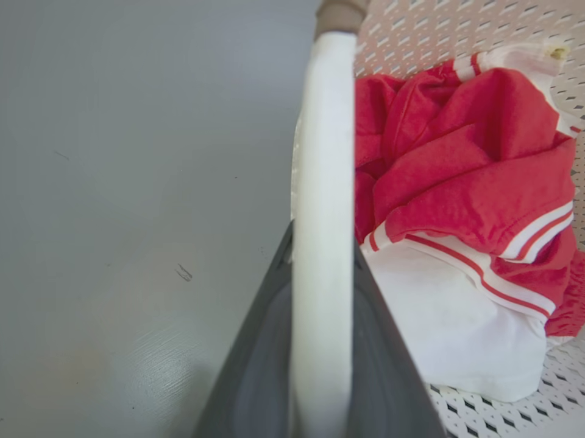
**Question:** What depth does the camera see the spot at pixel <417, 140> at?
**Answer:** 0.174 meters.

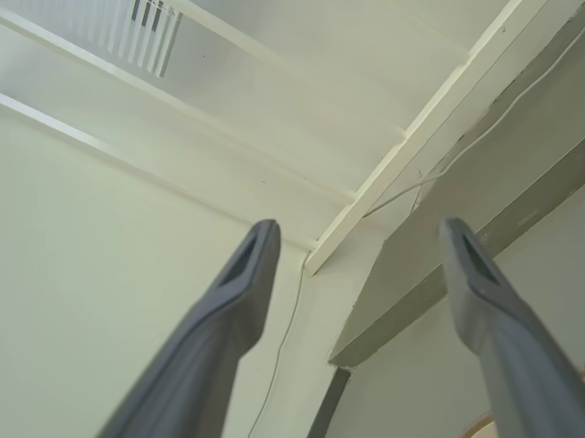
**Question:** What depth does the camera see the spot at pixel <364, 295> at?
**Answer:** 1.037 meters.

